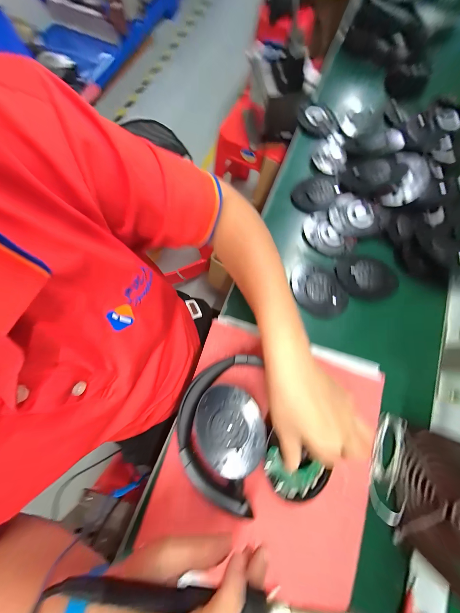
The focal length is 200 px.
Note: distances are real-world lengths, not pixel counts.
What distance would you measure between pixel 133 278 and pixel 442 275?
0.427 metres

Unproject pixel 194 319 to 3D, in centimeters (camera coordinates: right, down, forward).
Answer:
(-8.8, 3.1, 49.1)

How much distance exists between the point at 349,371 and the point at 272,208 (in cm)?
27.7

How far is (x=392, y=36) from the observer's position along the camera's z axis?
0.382 meters

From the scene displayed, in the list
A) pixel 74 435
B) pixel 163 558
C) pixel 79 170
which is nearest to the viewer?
pixel 79 170

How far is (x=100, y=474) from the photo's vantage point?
0.555 meters

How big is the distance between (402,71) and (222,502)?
775 millimetres

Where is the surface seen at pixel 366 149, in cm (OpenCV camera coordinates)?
(23.0, -26.4, 33.1)

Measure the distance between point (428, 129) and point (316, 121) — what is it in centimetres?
19.6

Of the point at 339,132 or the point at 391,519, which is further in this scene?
the point at 339,132

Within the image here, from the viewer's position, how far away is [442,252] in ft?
0.892

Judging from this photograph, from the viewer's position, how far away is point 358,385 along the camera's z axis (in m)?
0.251

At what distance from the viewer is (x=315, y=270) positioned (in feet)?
0.975

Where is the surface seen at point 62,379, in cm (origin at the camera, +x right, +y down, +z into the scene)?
(-14.2, 6.2, 16.7)

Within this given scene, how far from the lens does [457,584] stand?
0.537ft

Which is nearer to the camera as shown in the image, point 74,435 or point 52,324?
point 52,324

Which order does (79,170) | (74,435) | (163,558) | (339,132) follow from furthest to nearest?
(339,132)
(74,435)
(163,558)
(79,170)

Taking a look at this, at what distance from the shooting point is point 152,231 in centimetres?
19.3

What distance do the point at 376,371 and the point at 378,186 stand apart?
27.4 cm

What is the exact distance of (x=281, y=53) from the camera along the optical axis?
1.783ft

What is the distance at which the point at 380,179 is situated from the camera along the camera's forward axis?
29.8 centimetres

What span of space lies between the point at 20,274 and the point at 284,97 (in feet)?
2.571
